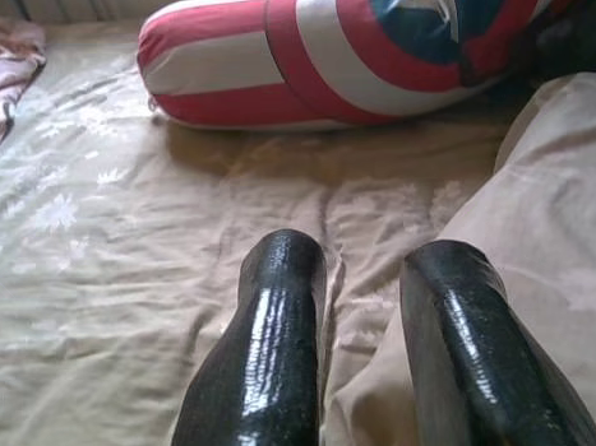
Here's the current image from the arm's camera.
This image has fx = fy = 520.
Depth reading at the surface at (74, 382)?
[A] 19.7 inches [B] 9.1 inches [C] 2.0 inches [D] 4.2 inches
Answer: [A] 19.7 inches
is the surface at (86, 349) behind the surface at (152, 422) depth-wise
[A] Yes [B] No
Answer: [A] Yes
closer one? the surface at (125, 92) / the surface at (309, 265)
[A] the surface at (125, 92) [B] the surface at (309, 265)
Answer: [B] the surface at (309, 265)
